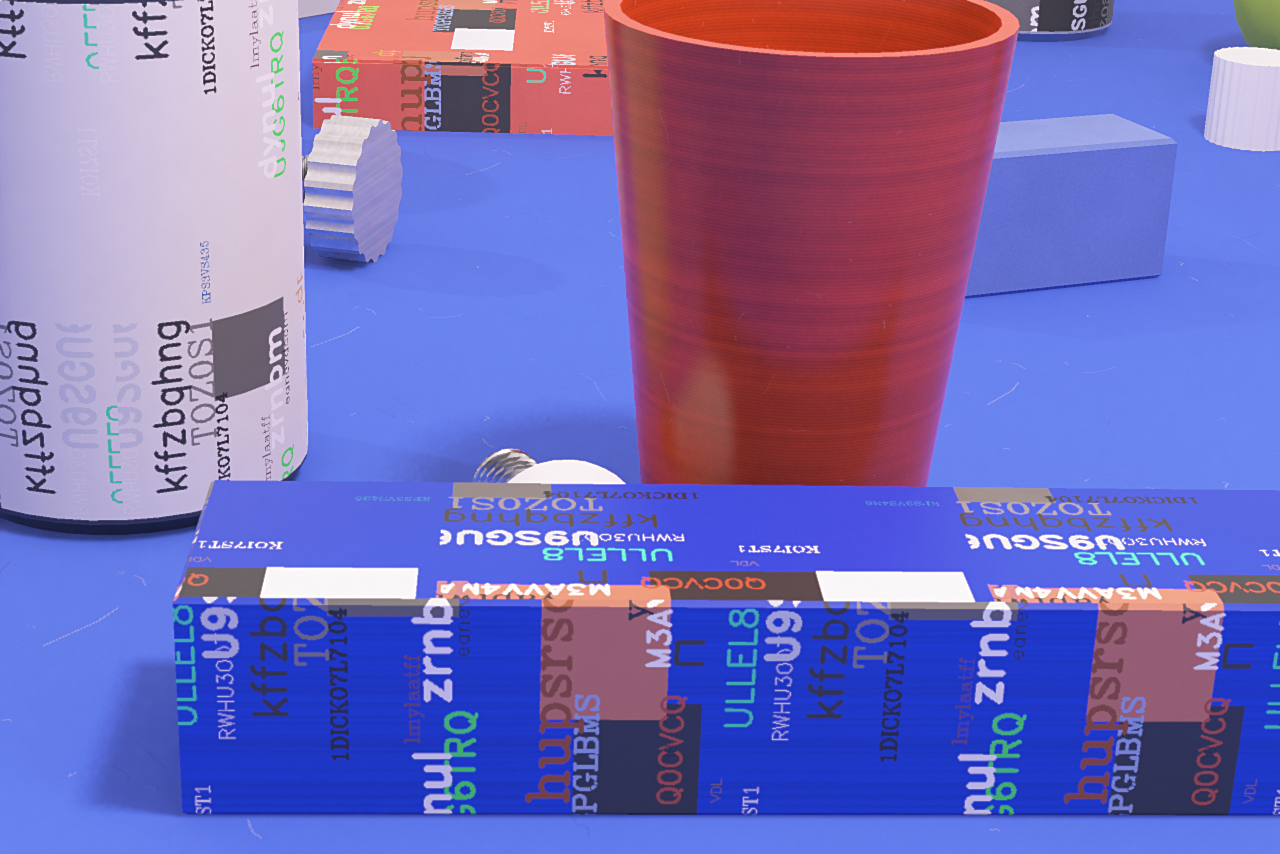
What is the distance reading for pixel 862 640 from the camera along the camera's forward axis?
0.347 meters

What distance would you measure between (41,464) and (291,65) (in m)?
0.091

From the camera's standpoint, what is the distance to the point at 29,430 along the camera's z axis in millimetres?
436

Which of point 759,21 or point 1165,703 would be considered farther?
point 759,21

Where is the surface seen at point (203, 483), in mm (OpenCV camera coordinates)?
(-85, 11, 446)

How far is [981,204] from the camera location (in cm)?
41.4

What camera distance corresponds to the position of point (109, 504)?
44.1cm

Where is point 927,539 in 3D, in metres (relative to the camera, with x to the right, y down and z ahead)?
(0.046, 0.018, 0.367)

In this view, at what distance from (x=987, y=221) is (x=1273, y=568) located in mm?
247

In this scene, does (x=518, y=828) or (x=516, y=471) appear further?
(x=516, y=471)

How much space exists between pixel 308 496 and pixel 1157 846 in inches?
5.76

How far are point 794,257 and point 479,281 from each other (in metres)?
0.221

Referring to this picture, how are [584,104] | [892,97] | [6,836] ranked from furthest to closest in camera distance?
[584,104]
[892,97]
[6,836]

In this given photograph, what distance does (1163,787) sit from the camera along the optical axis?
0.359 meters

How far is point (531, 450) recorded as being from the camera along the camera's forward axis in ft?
1.625

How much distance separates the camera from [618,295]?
1.958 ft

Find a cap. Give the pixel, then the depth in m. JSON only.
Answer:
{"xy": [1245, 99], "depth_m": 0.757}

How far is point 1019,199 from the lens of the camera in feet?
1.961
